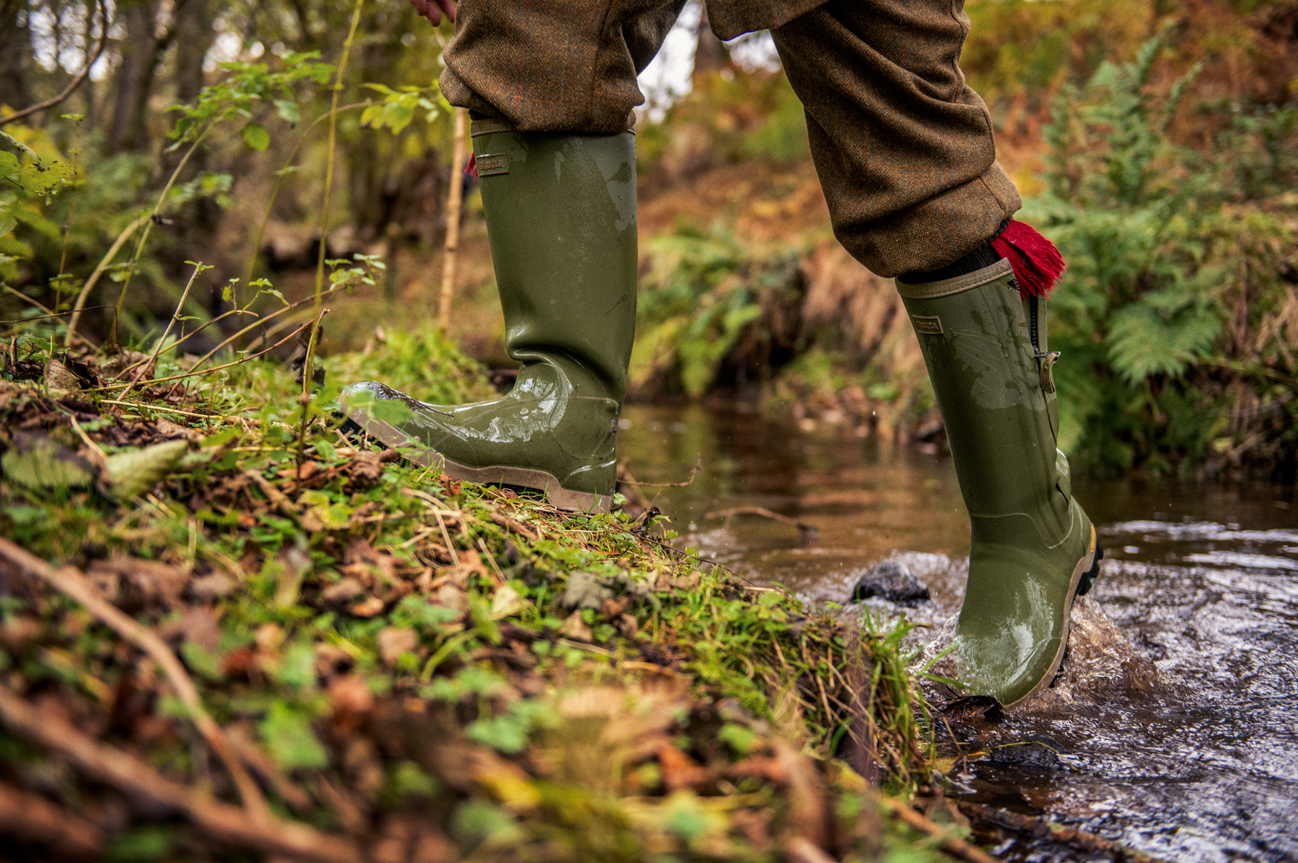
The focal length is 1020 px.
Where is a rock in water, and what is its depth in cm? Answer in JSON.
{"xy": [891, 584], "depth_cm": 112.8}
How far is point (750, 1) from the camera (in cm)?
86.4
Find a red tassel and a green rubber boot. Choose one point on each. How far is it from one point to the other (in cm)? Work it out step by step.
Red tassel: at (1029, 259), depth ≈ 94.5 cm
Green rubber boot: at (1006, 477), depth ≈ 98.0 cm
Difference across the image ≈ 20.4 cm
Depth difference = 98.0 − 94.5 = 3.5 cm
Distance = √(difference across the image² + depth difference²) = √(20.4² + 3.5²) = 20.7 cm
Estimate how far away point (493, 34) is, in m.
0.945
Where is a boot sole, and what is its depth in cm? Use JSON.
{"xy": [486, 473], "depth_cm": 95.8}
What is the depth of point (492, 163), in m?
0.986
